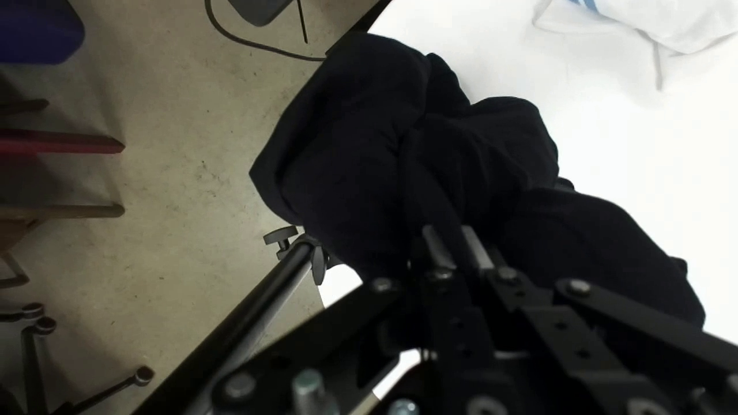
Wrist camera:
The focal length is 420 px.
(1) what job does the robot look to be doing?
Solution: Handling or picking up dark fabric
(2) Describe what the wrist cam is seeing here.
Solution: A gripper is reaching toward a bunched-up piece of dark fabric on a bright white surface, with some white fabric or plastic near the top right corner. The left side shows a pale floor with what look like chair legs, a cable and a dark blue object at the edge. A black pole with a clamp knob runs up from the bottom.
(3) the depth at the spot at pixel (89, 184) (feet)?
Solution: ~5.2 feet
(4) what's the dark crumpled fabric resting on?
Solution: It's lying on the white tabletop.
